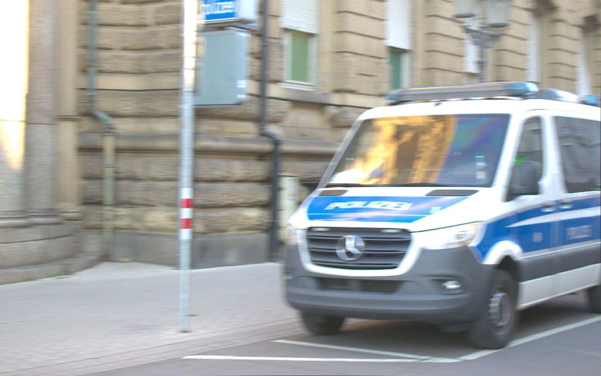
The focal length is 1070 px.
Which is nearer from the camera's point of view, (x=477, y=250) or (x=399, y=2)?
(x=477, y=250)

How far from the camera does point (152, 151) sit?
16.5 m

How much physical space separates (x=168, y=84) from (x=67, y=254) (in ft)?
10.4

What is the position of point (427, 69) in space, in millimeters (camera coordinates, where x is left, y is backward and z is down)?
(-2717, -22647, -2402)

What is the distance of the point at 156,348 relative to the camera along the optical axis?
9.51m

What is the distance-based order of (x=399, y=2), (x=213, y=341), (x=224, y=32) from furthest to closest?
(x=399, y=2) → (x=224, y=32) → (x=213, y=341)

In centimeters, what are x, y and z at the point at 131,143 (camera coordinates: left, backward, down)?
(259, -1661, -63)

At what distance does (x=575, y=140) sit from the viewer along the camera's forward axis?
12.8 m

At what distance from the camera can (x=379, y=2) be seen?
2028 cm

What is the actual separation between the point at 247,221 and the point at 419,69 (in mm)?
7561

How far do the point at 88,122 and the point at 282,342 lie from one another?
7.56 meters

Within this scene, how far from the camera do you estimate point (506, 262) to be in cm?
913

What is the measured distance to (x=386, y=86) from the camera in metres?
20.6

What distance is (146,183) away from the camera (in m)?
16.7

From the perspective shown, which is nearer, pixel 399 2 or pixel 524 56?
pixel 399 2

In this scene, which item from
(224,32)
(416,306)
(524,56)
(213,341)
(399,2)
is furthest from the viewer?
(524,56)

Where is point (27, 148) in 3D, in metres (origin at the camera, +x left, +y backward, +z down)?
(3.58, -14.15, -0.47)

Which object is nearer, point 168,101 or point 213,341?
point 213,341

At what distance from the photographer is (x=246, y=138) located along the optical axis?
16.8 m

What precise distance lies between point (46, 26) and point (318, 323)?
22.9 feet

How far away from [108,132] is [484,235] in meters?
9.01

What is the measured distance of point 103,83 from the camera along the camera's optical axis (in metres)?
16.6

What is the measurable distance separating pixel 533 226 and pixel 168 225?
775 cm
